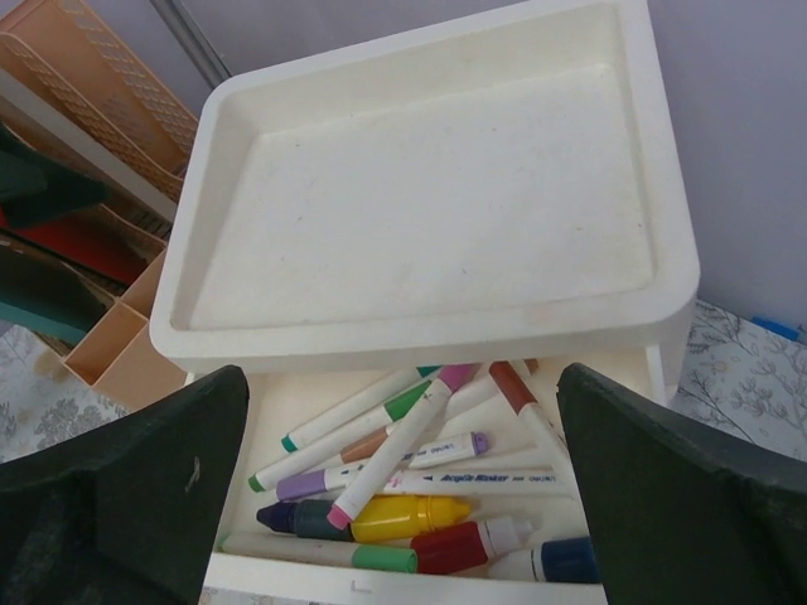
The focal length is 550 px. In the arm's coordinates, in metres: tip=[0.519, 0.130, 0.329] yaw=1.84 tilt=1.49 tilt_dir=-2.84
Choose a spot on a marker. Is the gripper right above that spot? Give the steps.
Marker: pixel (394, 454)
Spot straight below the gripper: (497, 513)
Error right in the picture ≈ -0.047 m
Error up in the picture ≈ 0.028 m
Picture right, in the arm's axes = (cos(yaw), sin(yaw)) = (cos(1.84), sin(1.84)) = (-0.266, 0.964)
Picture up, in the arm's axes = (-sin(yaw), cos(yaw)) = (-0.964, -0.266)
Move = error right × picture right + error up × picture up = -0.047 × (-0.266, 0.964) + 0.028 × (-0.964, -0.266) = (-0.014, -0.053) m
Goal = tip + move = (0.519, 0.130) + (-0.014, -0.053) = (0.505, 0.077) m
Length of the move = √((-0.014)² + (-0.053)²) = 0.055 m
Lined up (within 0.02 m)? 0.055 ≥ 0.02, so no
